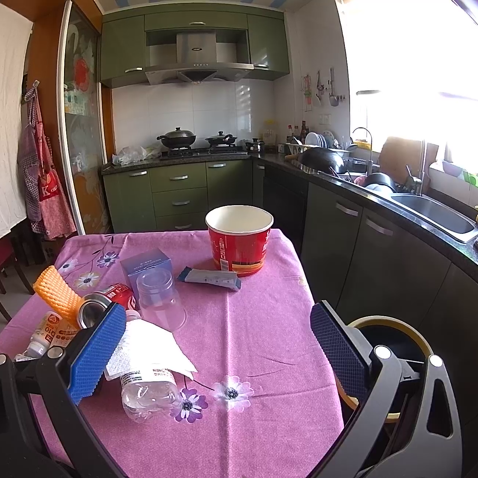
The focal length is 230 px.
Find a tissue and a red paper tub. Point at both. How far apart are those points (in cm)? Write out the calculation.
Tissue: pixel (151, 348), depth ≈ 22.6 cm
Red paper tub: pixel (239, 239), depth ≈ 38.7 cm
Offset across the image ≈ 16.5 cm
Depth offset = 38.7 − 22.6 = 16.1 cm
Distance = √(offset across the image² + depth offset²) = √(16.5² + 16.1²) = 23.1 cm
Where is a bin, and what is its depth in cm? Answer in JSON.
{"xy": [386, 331], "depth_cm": 35.4}
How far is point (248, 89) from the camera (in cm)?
201.0
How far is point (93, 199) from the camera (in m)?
1.54
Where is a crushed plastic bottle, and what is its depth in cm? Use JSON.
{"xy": [149, 391], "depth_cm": 17.7}
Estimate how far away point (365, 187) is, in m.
0.82
